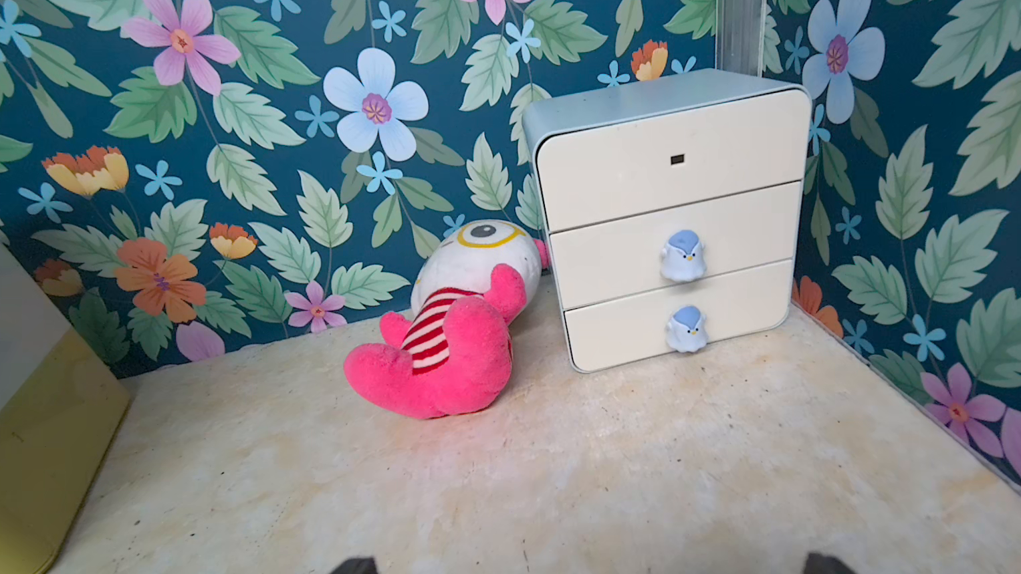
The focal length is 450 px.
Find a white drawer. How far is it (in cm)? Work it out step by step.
Pixel: (608, 170)
Endpoints: (541, 186), (807, 130)
Apparent span = √((807 − 541)² + (186 − 130)²) = 272 px
Actual span ≈ 17.7 cm
Distance = focal length × actual span ÷ apparent span = 450 × 17.7 ÷ 272 = 29.3 cm
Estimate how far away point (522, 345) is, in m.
0.396
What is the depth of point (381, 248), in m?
0.478
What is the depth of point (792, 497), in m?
0.241
